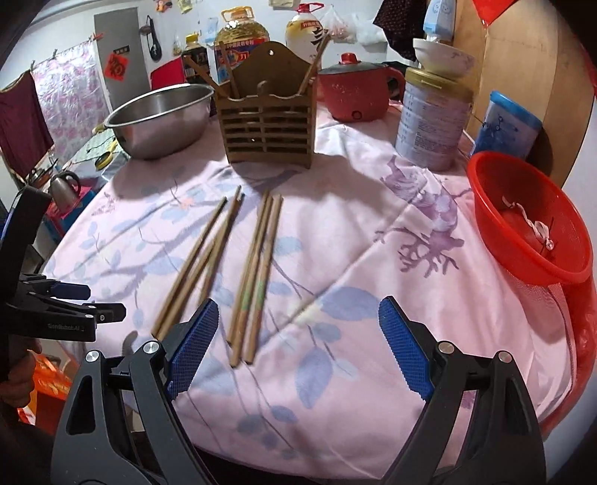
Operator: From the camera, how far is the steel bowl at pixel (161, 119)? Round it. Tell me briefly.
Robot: I'd say 32 centimeters.
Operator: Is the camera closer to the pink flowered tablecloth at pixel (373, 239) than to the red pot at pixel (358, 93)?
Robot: yes
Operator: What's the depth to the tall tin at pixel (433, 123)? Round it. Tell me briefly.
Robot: I'd estimate 30 centimeters.
